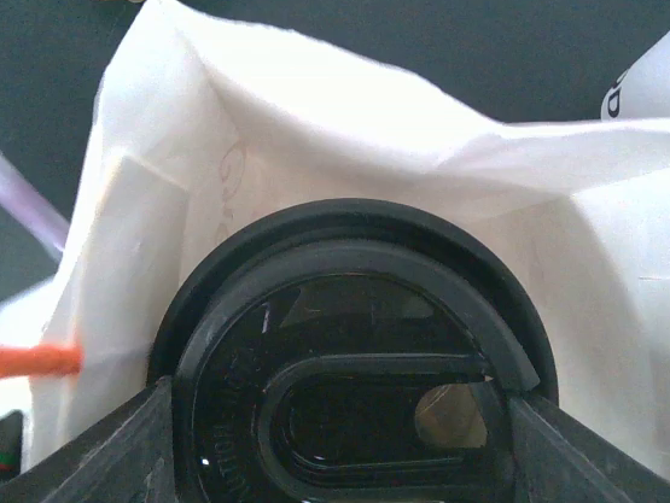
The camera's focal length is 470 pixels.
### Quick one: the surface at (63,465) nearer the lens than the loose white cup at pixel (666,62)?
Yep.

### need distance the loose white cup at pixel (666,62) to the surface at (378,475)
28.2cm.

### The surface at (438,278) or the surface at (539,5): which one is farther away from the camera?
The surface at (539,5).

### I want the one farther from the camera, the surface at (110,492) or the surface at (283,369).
The surface at (283,369).

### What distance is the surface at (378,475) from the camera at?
9.4cm.

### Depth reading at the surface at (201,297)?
10.2cm.

